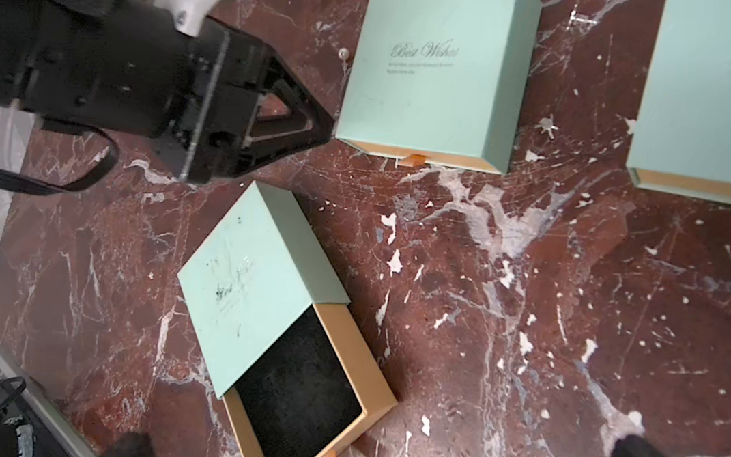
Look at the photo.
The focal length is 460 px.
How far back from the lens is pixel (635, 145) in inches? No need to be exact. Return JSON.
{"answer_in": 7}

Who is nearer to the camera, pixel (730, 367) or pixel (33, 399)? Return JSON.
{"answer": "pixel (730, 367)"}

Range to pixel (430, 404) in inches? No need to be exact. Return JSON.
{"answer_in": 10}

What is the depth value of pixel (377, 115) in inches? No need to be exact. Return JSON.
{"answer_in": 10}

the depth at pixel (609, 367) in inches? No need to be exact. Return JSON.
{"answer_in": 8}

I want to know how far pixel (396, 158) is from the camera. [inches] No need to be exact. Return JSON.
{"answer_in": 11}

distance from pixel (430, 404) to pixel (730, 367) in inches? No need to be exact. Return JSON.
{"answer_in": 5}

